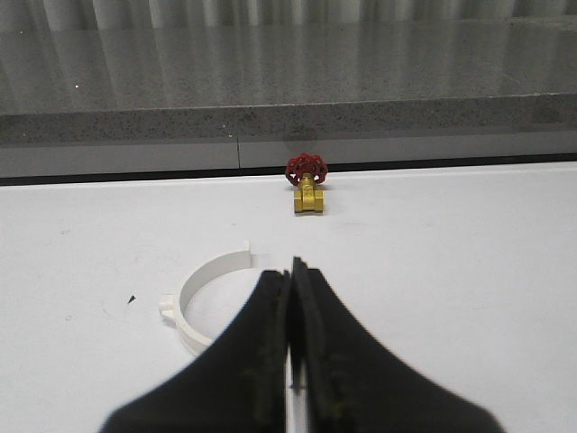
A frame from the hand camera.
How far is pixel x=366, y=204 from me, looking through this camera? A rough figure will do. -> 0.52 m
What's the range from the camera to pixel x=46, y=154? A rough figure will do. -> 0.57 m
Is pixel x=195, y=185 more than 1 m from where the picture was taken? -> no
